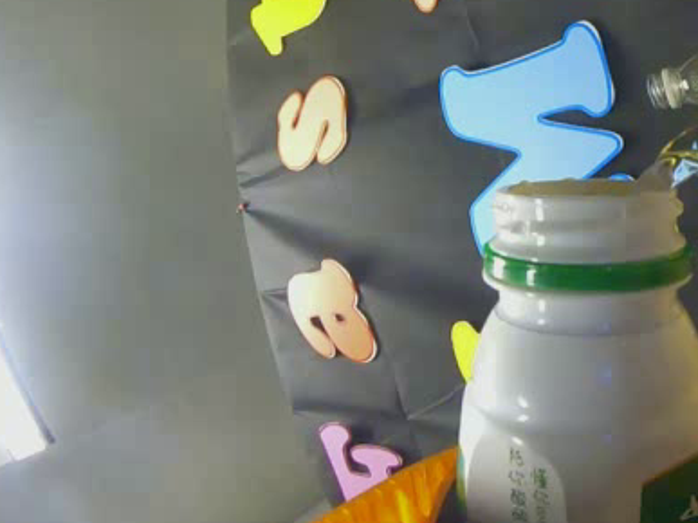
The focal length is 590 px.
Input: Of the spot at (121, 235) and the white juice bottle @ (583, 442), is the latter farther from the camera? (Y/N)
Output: N.
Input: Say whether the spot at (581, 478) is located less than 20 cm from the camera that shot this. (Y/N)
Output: Y.
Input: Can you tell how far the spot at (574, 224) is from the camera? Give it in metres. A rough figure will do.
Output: 0.09 m.
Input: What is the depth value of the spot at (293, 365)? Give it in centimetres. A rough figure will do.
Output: 140 cm.
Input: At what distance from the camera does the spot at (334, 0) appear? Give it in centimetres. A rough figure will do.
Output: 105 cm.
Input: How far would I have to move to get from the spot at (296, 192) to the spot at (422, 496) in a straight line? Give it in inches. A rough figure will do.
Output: 46 in.
